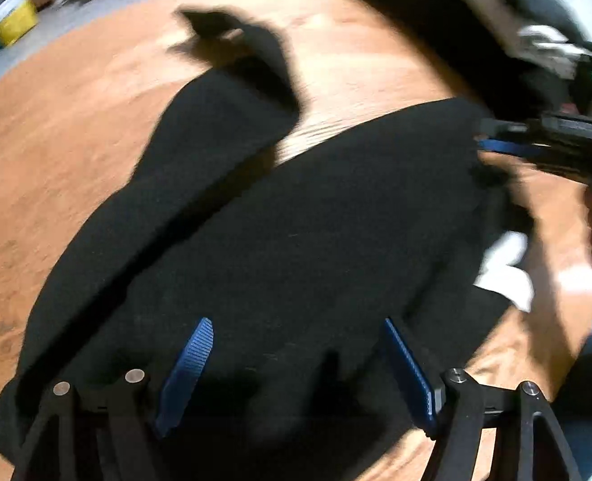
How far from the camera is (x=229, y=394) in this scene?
0.150 meters

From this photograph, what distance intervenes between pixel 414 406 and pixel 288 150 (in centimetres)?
19.5

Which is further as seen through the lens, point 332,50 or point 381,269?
point 332,50

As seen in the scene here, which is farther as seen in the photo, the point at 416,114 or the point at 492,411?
the point at 416,114

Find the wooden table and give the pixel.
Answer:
(52, 153)

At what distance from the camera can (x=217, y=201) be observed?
0.600ft

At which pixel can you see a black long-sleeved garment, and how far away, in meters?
(281, 234), 0.183 meters

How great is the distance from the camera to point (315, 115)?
23.5 centimetres

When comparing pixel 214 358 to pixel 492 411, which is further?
pixel 214 358

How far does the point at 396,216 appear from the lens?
0.655 ft

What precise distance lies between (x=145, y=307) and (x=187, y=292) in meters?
0.030

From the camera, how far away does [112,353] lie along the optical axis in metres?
0.139

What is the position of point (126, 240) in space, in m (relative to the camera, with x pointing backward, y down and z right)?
(-0.152, -0.001, -0.106)

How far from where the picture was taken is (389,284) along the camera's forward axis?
0.184 meters

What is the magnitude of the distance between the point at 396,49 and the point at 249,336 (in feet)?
1.312

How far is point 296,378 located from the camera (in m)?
0.159

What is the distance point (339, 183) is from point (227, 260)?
0.317 feet

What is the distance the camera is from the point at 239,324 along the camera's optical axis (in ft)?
0.539

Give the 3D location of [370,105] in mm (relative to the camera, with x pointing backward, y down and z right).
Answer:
(-254, -137, 75)
